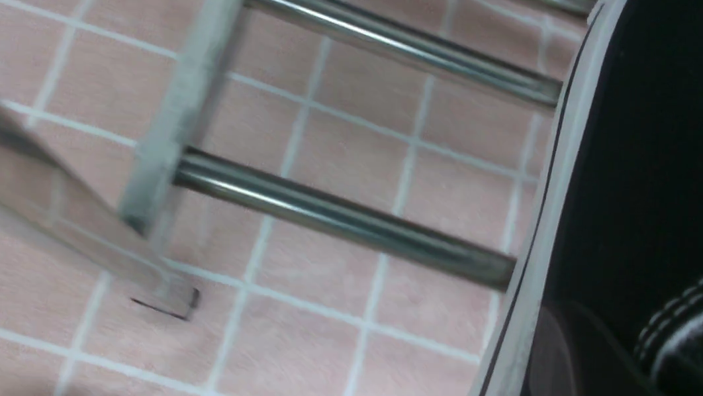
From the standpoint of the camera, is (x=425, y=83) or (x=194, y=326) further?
(x=425, y=83)

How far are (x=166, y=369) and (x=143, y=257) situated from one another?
83 millimetres

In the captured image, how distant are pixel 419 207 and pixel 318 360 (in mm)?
74

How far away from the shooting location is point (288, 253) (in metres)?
0.234

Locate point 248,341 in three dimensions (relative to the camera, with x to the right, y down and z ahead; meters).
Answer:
(-0.038, 0.053, 0.222)

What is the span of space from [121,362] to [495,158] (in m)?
0.170

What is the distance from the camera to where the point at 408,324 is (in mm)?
235

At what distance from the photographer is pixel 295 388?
220 millimetres

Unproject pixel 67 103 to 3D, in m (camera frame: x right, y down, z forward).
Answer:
(-0.111, -0.037, 0.235)

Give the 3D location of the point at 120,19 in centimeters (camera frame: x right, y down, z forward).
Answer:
(-9.6, -7.4, 24.9)

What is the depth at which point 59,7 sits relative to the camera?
246 mm

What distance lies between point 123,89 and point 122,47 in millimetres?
19

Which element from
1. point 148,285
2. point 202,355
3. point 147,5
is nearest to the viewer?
point 148,285

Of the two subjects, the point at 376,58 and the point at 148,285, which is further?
the point at 376,58

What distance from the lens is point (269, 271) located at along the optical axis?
0.231m

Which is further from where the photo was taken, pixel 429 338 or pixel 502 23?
pixel 502 23

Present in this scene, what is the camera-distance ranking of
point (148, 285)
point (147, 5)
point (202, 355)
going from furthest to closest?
point (147, 5) → point (202, 355) → point (148, 285)

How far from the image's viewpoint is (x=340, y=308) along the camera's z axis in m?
0.232

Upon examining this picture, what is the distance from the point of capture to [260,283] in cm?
22.8

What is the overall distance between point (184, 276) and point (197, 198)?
0.030 metres

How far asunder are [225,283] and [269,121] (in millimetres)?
69

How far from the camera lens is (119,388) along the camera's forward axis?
0.688 feet

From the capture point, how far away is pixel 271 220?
236 mm
